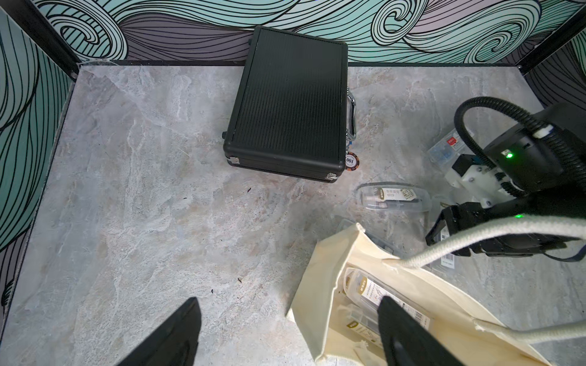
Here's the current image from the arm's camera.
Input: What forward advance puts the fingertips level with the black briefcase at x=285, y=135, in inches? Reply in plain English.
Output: Along the tool axis, the black briefcase at x=285, y=135 sits beyond the tool tip by 11.5 inches.
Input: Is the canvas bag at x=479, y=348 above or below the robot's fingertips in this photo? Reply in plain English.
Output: The canvas bag at x=479, y=348 appears below the robot's fingertips in the photo.
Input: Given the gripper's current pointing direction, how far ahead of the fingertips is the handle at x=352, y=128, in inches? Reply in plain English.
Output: Moving straight along its axis, the tool tip reaches the level of the handle at x=352, y=128 after 15.4 inches.
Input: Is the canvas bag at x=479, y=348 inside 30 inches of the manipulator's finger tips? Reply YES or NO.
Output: YES
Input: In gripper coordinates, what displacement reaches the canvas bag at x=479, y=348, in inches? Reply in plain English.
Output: The fingertips will meet the canvas bag at x=479, y=348 after a gripper-frame move of 9.1 inches to the right, 7.4 inches down and 3.0 inches forward.
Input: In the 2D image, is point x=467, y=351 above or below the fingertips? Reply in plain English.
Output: Point x=467, y=351 appears below the fingertips in the 2D image.
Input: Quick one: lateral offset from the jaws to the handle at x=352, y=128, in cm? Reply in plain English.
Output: The off-center distance of the handle at x=352, y=128 from the gripper centerline is 13.9 centimeters to the right.
